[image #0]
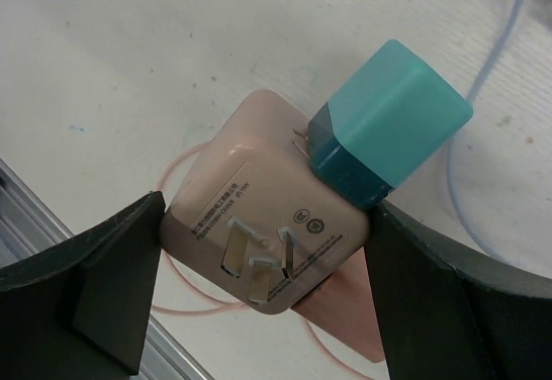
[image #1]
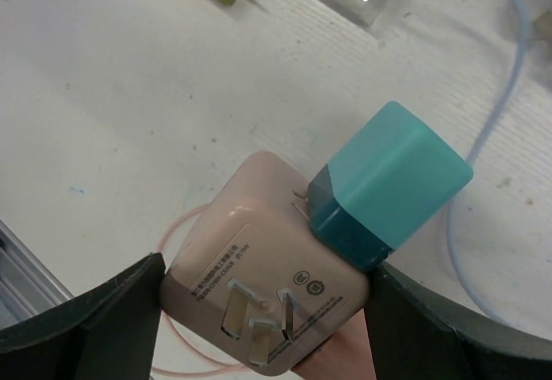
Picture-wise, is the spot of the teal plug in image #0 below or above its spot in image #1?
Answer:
above
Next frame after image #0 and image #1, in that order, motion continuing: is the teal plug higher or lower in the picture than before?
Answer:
lower
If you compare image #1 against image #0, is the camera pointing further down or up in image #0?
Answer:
down
